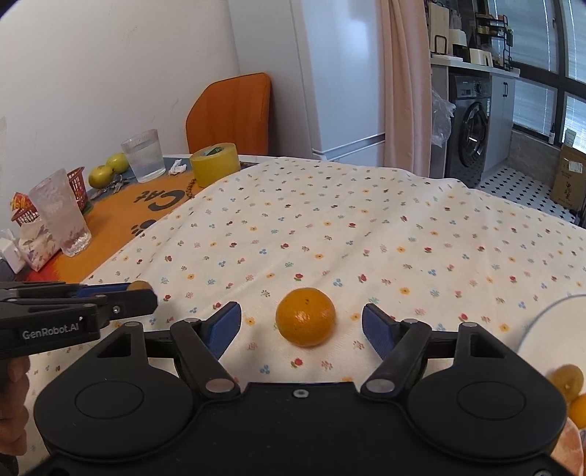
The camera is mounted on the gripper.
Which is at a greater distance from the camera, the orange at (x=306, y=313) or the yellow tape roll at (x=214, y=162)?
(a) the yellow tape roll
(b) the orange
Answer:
a
